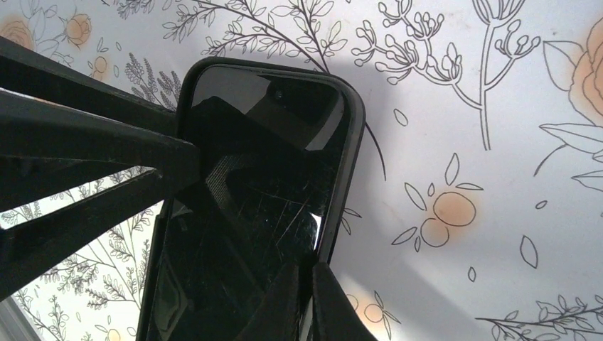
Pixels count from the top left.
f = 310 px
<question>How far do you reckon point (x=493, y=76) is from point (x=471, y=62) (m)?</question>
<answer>0.008 m</answer>
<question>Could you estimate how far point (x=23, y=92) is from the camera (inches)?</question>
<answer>3.9 in</answer>
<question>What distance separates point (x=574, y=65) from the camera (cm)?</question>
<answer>8.8 cm</answer>
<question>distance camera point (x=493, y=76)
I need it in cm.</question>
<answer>9.5 cm</answer>
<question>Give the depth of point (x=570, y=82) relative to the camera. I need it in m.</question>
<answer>0.088 m</answer>
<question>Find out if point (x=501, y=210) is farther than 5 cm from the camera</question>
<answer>Yes</answer>
